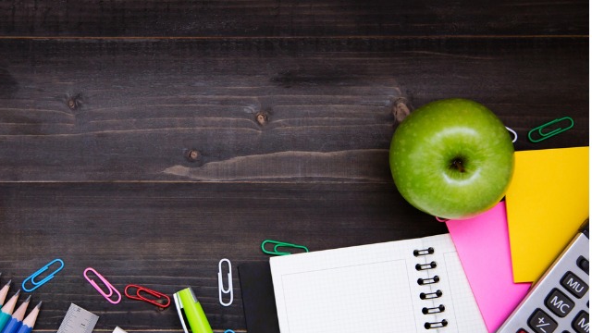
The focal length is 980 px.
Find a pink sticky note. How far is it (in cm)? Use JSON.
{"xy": [488, 264], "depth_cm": 56.6}
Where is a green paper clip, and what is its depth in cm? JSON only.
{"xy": [279, 245], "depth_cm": 57.6}
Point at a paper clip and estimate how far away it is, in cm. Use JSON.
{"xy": [222, 284], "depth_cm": 57.4}
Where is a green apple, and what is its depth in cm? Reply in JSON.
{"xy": [451, 158], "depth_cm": 53.4}
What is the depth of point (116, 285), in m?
0.576
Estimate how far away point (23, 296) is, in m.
0.577
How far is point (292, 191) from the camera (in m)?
0.579
